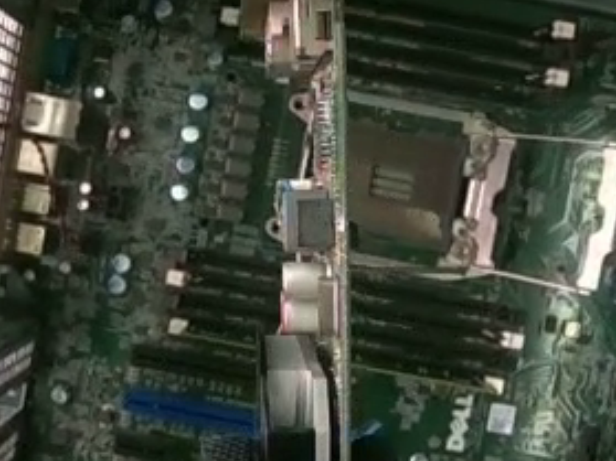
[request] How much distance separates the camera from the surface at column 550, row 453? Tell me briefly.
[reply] Its depth is about 39.5 cm.
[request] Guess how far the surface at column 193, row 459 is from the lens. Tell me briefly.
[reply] 39.0 cm.
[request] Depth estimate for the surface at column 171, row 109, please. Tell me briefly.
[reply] It's 38.5 cm away.
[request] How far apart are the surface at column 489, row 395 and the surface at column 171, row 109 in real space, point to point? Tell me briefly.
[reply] Close to 19.1 cm.
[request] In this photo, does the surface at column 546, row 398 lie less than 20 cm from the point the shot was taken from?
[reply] No.
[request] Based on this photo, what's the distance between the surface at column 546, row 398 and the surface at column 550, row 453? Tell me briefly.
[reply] I get 2.5 cm.
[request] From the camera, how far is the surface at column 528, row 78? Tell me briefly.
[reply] It's about 38.6 cm away.
